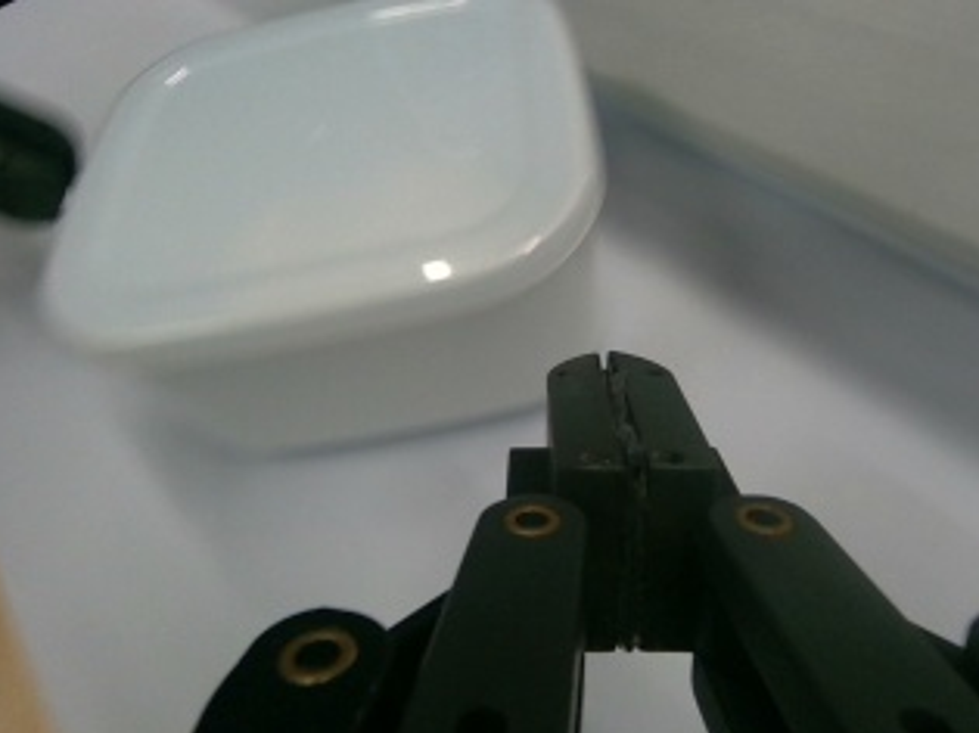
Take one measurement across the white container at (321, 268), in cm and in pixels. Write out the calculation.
Real size ~ 12.3 cm
Edges: (51, 267), (601, 184)
Size in the image = sqrt((601 - 51)**2 + (267 - 184)**2) = 556 px
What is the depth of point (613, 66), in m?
0.234
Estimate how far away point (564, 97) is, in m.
0.151
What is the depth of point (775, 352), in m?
0.183
